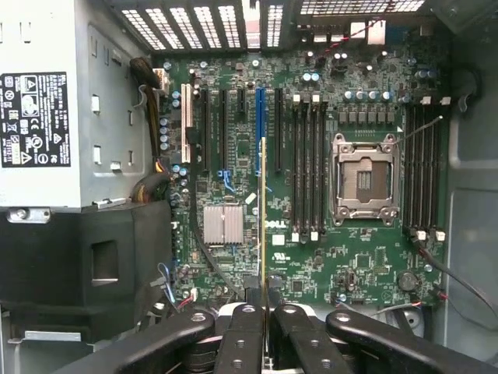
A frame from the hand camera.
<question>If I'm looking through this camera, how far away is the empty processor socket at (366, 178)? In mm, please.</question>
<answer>Depth: 340 mm.</answer>
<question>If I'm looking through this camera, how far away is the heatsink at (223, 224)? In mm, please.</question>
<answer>Depth: 348 mm.</answer>
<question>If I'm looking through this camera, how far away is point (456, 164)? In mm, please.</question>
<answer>Depth: 328 mm.</answer>
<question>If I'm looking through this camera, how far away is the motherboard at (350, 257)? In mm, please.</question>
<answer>Depth: 349 mm.</answer>
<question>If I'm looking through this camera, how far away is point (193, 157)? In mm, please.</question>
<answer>Depth: 342 mm.</answer>
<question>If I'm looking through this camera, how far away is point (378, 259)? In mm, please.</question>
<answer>Depth: 348 mm.</answer>
